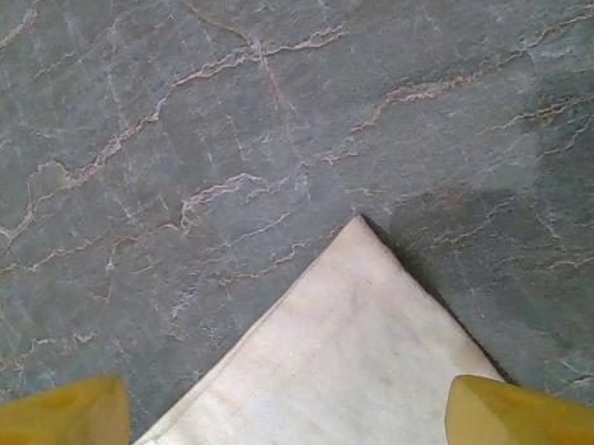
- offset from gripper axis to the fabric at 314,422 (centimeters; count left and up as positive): [-1.0, -6.8]
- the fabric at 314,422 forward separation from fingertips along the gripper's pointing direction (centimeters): 5.4
